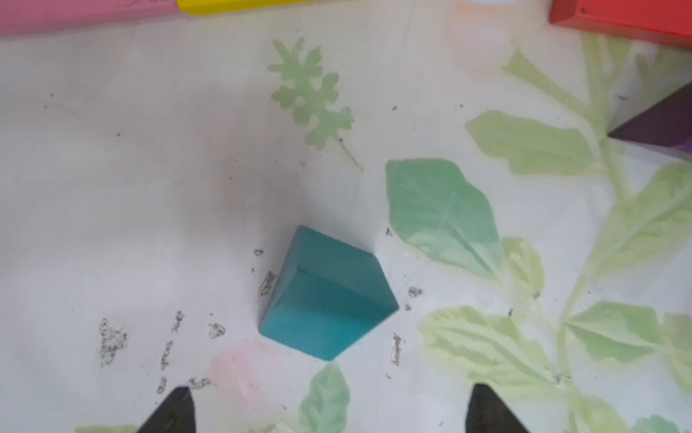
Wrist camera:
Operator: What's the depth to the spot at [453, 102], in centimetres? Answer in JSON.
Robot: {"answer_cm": 14.3}
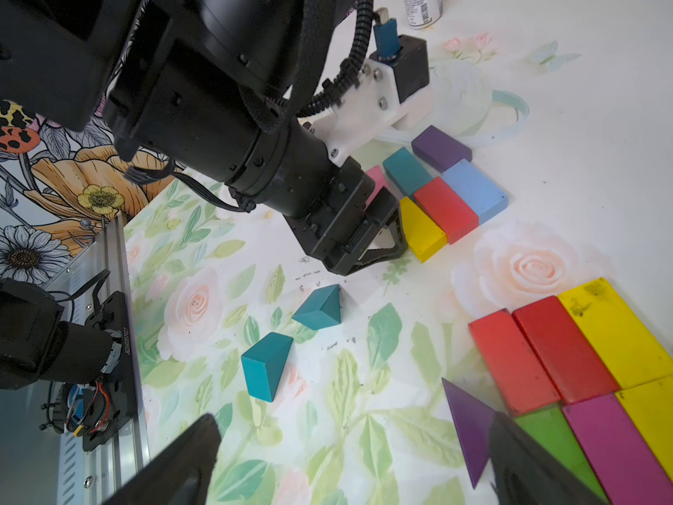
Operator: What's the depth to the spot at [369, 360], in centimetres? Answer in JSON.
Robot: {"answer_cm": 23.7}
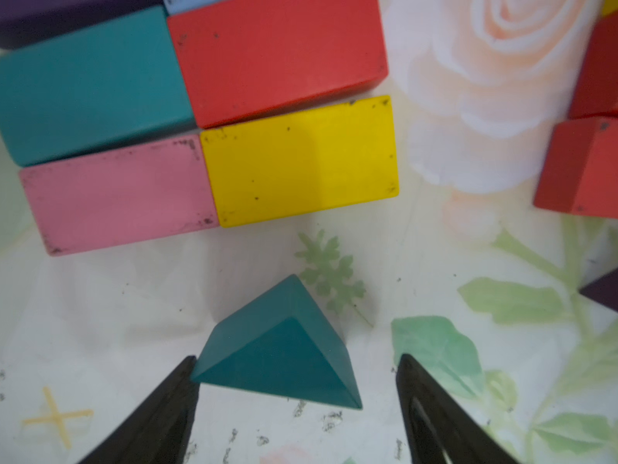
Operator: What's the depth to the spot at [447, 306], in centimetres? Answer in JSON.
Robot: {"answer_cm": 11.2}
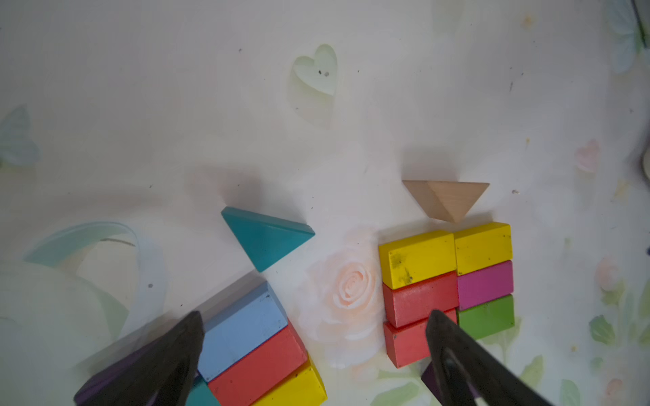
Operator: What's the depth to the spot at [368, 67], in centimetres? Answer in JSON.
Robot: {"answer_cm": 18.1}
